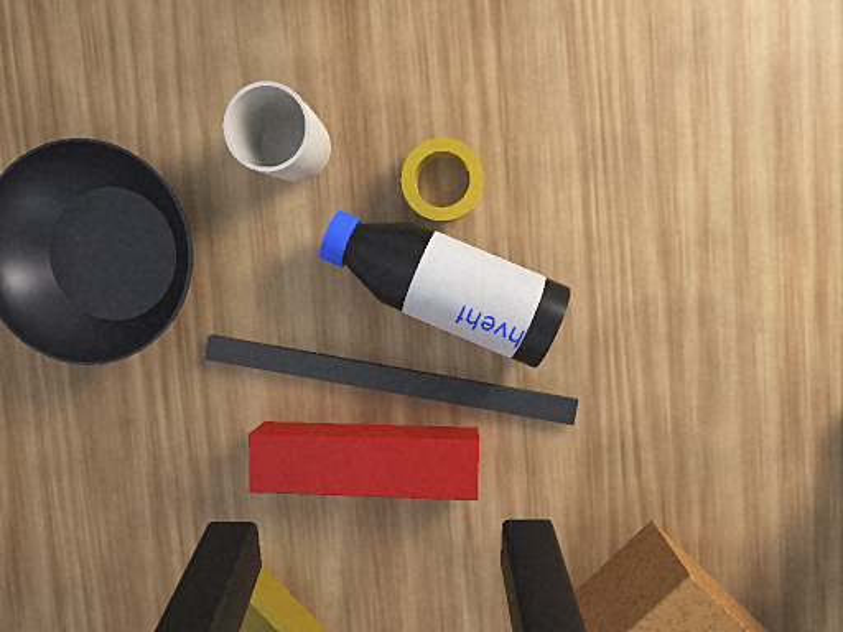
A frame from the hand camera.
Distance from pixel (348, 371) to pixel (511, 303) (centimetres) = 11.5
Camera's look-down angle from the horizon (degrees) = 83
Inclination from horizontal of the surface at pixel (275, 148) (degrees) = 0
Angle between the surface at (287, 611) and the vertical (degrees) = 1
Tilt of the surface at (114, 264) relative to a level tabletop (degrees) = 0
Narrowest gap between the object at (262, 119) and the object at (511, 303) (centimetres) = 2.9
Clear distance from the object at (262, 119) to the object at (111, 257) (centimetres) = 4.6
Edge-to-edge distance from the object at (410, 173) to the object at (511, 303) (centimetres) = 0.6
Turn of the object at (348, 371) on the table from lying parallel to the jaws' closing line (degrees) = 10
